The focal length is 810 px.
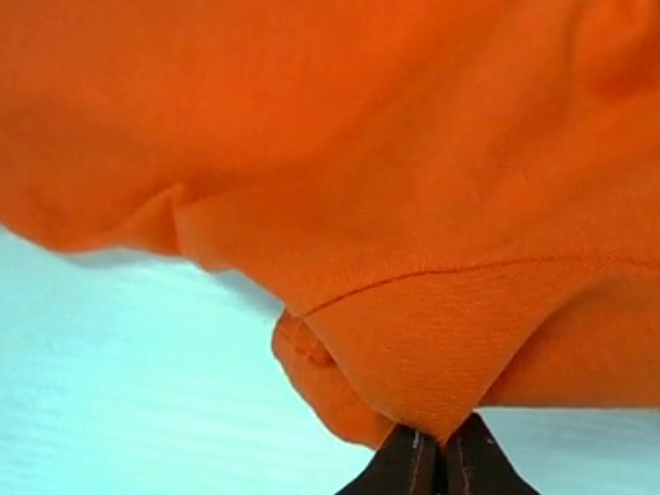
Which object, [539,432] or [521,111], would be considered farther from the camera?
[539,432]

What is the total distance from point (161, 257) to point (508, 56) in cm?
9.6

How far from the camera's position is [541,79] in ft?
0.574

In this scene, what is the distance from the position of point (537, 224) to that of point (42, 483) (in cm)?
14.0

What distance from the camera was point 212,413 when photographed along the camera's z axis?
206 millimetres

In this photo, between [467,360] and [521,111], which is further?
[521,111]

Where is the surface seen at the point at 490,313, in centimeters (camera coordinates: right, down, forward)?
(3.1, 1.3, 15.3)

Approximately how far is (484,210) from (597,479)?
7.9 centimetres

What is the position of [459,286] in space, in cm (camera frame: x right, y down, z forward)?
(2.5, 0.8, 15.7)

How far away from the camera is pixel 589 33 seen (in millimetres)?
179

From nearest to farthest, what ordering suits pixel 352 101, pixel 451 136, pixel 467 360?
pixel 467 360, pixel 451 136, pixel 352 101

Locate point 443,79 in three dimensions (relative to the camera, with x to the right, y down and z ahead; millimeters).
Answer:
(25, -37, 182)

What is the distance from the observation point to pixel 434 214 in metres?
0.169

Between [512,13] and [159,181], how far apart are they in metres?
0.090

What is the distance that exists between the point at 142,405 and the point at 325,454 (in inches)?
1.86

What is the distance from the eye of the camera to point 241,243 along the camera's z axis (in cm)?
17.7

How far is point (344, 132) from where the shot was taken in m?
0.192

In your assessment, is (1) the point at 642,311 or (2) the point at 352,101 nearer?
(1) the point at 642,311

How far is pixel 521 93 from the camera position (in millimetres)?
174

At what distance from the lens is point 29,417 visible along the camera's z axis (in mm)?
211

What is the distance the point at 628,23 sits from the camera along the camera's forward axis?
178mm

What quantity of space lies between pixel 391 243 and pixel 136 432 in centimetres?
8.8

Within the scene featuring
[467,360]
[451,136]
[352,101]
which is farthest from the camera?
[352,101]
